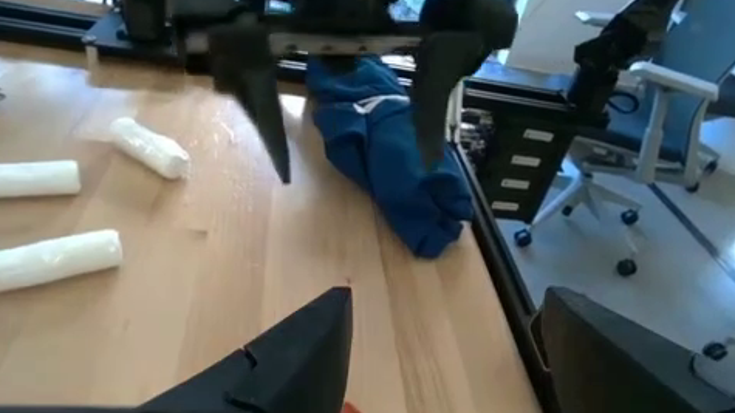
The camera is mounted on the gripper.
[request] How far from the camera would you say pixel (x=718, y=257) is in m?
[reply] 2.22 m
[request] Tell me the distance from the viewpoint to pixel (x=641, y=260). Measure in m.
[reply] 2.08 m
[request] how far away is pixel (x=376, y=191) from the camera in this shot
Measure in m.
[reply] 0.47 m
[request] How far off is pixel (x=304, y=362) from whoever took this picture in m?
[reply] 0.07 m
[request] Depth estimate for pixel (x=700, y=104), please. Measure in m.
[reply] 1.57 m
